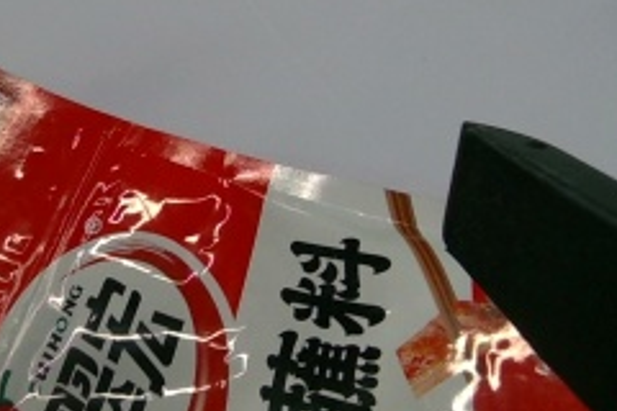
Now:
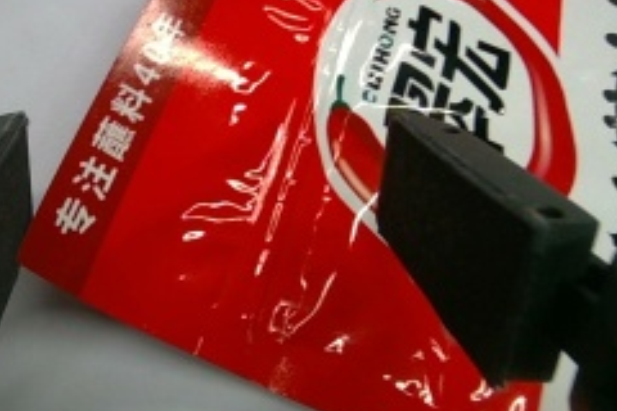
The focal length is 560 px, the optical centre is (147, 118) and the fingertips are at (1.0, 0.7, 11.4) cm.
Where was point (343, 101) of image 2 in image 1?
[5, 399]
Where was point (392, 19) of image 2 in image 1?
[72, 299]
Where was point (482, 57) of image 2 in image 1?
[152, 332]
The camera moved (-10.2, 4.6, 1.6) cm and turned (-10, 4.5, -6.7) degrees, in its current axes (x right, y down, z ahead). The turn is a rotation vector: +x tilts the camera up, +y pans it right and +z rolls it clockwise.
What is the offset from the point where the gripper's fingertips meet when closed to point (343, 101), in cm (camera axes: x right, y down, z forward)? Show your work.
Match in image 1: (5, 399)
Lens distortion: small
With the camera's turn undone = (5, 399) rotated by (10, -4.5, 6.7) degrees = (-57, 271)
Shift in x = -57 - 343 = -400 px
Pixels from centre = -57 - 147 = -204 px
Depth = (focal length * move right - pixels from centre * move ahead) / shift = (560 * (-10.2) - (-204) * 1.6) / (-400) = (-5712 - (-326.4)) / (-400) = -5385.6 / (-400) = 13.5 cm
Right of the camera = (x - centre x) * depth / focal length = (343 - 147) * 13.5 / 560 = 4.7 cm
Down from the camera = (y - centre y) * depth / focal length = (101 - 118) * 13.5 / 560 = -0.4 cm
From the fingertips = (right, down, depth) - fingertips = (4.7, -0.4, 13.5) - (1.0, 0.7, 11.4) = (3.7, -1.1, 2.1) cm
If I closed now, would that point be between the fingertips? no
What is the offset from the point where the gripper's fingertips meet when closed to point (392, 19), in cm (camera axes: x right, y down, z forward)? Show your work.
Match in image 1: (72, 299)
Lens distortion: small
With the camera's turn undone = (72, 299) rotated by (10, -4.5, 6.7) degrees = (16, 186)
Shift in x = 16 - 392 = -376 px
Pixels from centre = 16 - 147 = -131 px
Depth = (focal length * move right - pixels from centre * move ahead) / shift = (560 * (-10.2) - (-131) * 1.6) / (-376) = (-5712 - (-209.6)) / (-376) = -5502.4 / (-376) = 14.6 cm
Right of the camera = (x - centre x) * depth / focal length = (392 - 147) * 14.6 / 560 = 6.4 cm
Down from the camera = (y - centre y) * depth / focal length = (19 - 118) * 14.6 / 560 = -2.6 cm
From the fingertips = (right, down, depth) - fingertips = (6.4, -2.6, 14.6) - (1.0, 0.7, 11.4) = (5.4, -3.3, 3.2) cm
If I closed now, would that point be between the fingertips? no
